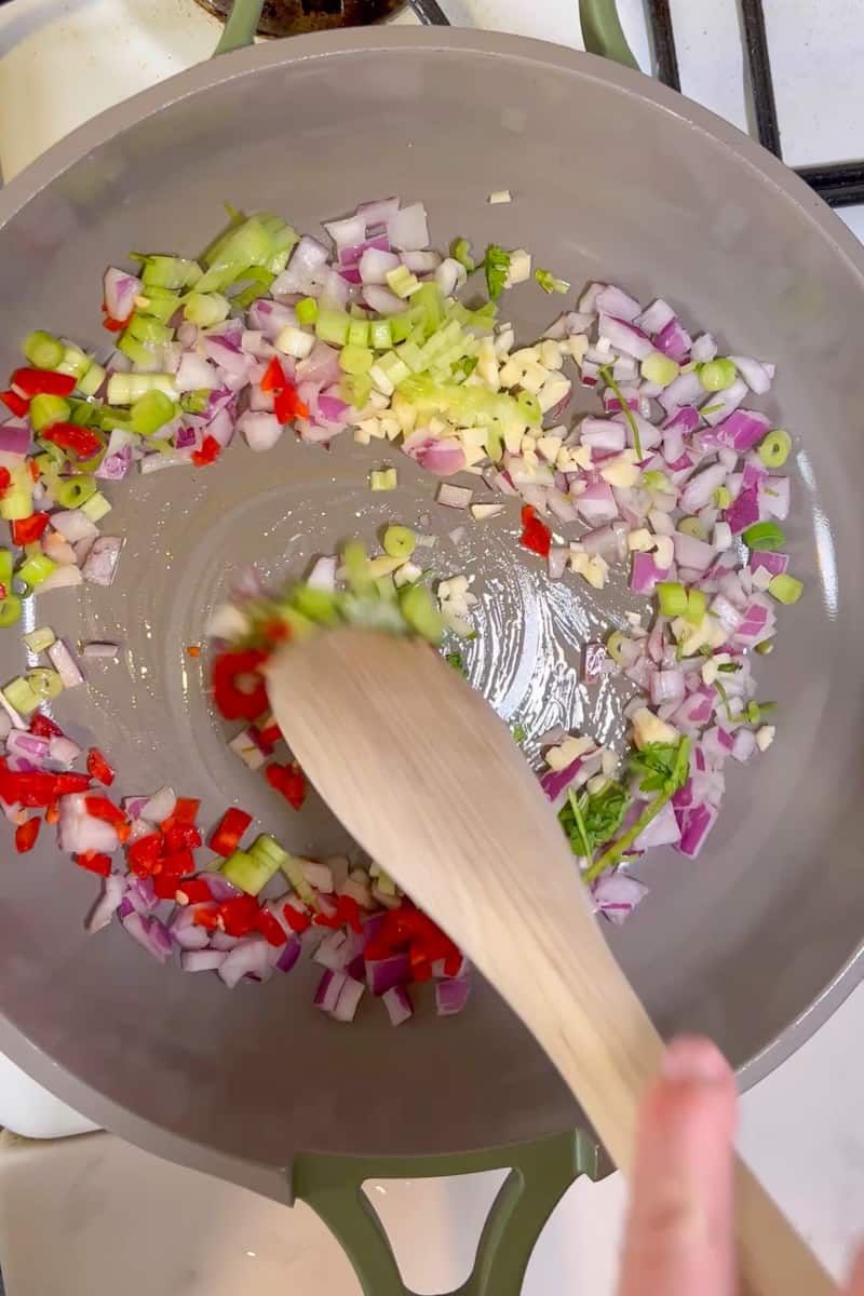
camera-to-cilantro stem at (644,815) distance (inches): 14.6
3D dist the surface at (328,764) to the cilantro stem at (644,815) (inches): 4.1
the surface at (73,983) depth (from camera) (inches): 13.7
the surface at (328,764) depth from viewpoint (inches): 12.0
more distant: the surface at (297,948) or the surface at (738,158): surface at (297,948)
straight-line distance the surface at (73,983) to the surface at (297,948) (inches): 2.2
